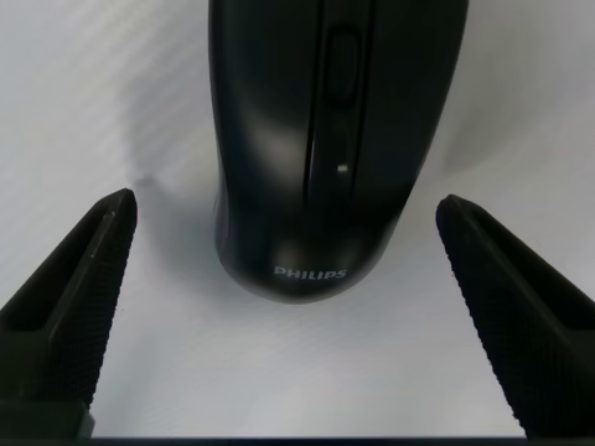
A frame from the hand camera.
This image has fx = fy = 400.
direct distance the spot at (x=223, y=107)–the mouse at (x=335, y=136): 3 cm
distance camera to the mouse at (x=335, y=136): 9 cm
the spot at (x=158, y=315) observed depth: 16 cm
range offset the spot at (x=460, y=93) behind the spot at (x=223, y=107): 3 cm
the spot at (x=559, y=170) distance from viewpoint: 15 cm
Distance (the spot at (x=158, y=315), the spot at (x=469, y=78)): 14 cm
